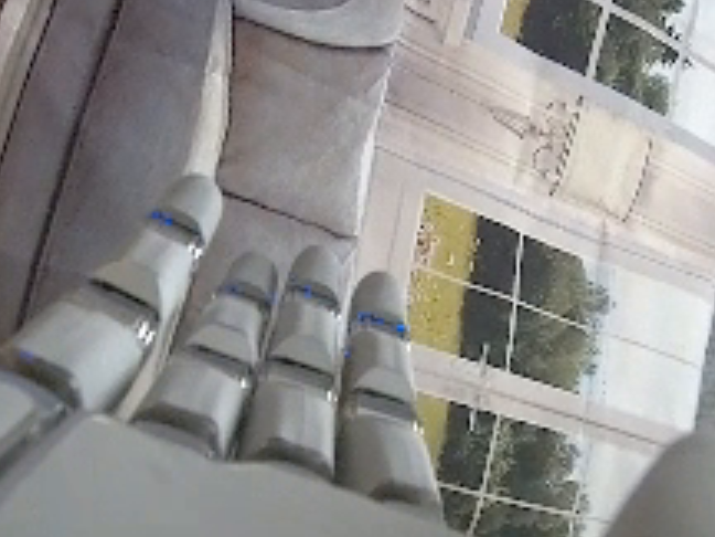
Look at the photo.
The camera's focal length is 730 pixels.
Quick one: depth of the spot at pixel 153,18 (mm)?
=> 688 millimetres
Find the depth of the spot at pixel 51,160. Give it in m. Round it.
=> 0.64 metres
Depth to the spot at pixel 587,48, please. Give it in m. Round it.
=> 0.84 metres
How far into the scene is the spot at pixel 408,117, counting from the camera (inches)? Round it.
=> 31 inches
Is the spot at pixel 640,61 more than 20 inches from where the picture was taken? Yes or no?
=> yes
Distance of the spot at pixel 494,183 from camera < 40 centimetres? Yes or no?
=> no
